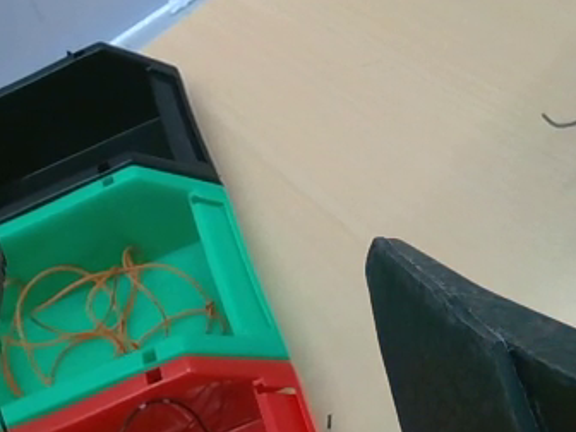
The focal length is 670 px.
Please tell me the depth of point x=357, y=18 as seen from the camera.
504 mm

From the camera, how far is point x=30, y=162?
481 mm

Can you tell how far point x=42, y=354 is from the camera?
401 mm

What's the range from the camera to point x=79, y=187?
370 mm

the depth at point x=467, y=235?
389 mm

i need the depth for point x=312, y=414
353 mm

camera to point x=336, y=256 distance pls
399 mm

